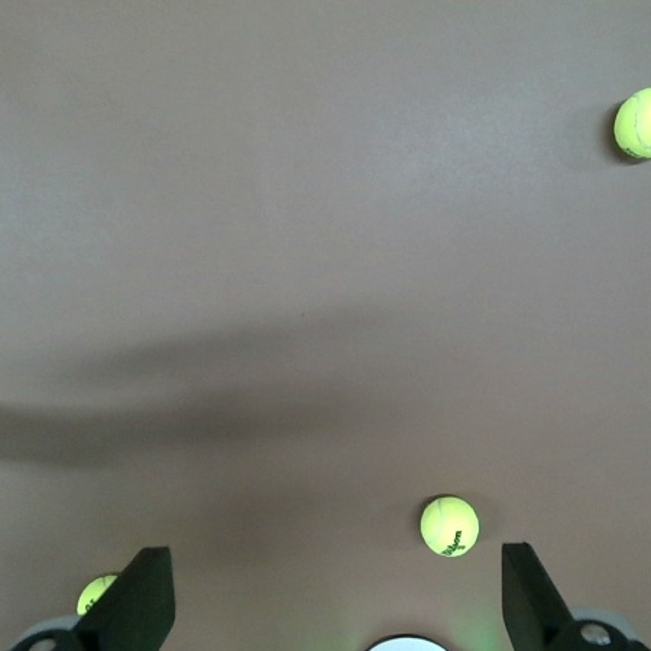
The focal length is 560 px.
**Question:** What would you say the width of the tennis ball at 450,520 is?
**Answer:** 6.5cm.

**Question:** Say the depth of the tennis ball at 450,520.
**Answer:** 64.0cm.

